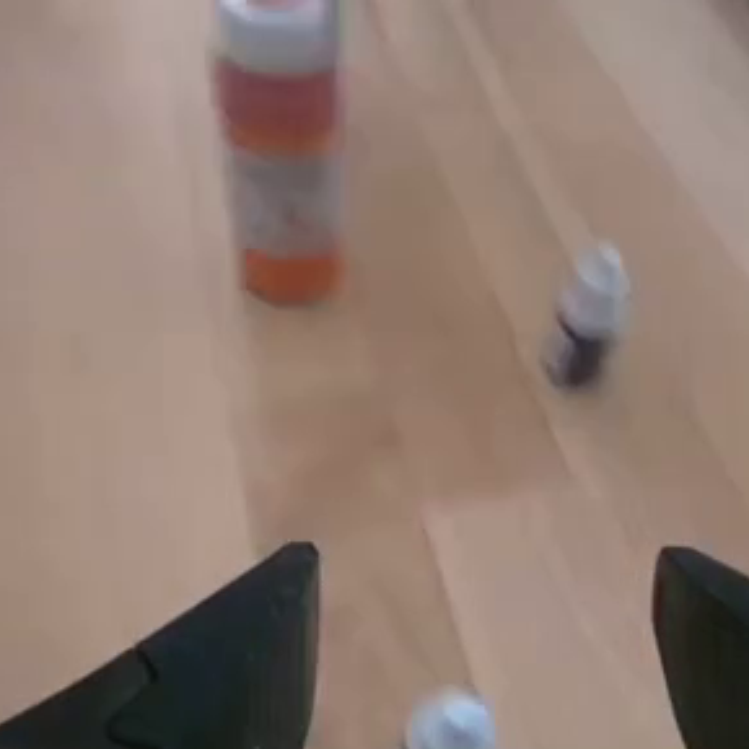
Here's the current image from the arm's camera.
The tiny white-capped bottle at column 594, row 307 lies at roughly twenty-four centimetres from the camera.
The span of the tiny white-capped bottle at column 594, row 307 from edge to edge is two centimetres.
